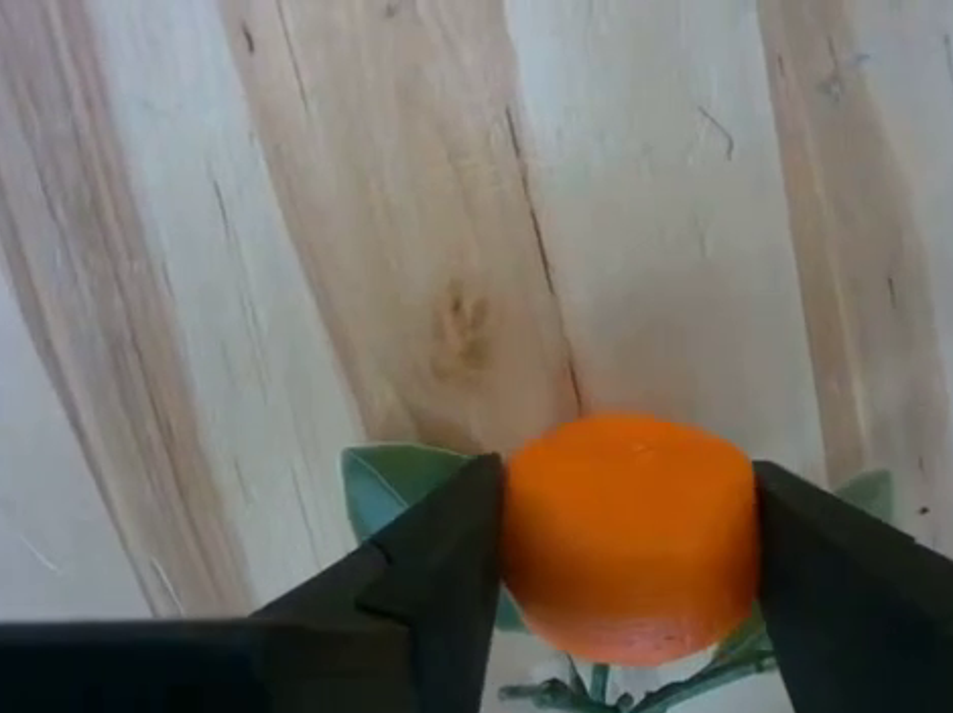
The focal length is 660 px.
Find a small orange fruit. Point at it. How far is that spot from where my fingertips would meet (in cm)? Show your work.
Where the fingertips would meet: pixel (623, 486), depth ≈ 11.0 cm
Small orange fruit: pixel (628, 537), depth ≈ 8.9 cm
Ahead = object depth - fingertip depth = 8.9 - 11.0 = -2.1 cm
Right of the fingertips ≈ -0.1 cm
Down from the fingertips ≈ 0.3 cm
Total distance = sqrt(ahead^2 + right^2 + down^2) = sqrt((-2.1)^2 + (-0.1)^2 + 0.3^2) = 2.1 cm
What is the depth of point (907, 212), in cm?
12.4
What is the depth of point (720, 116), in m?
0.115
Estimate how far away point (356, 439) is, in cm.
11.5
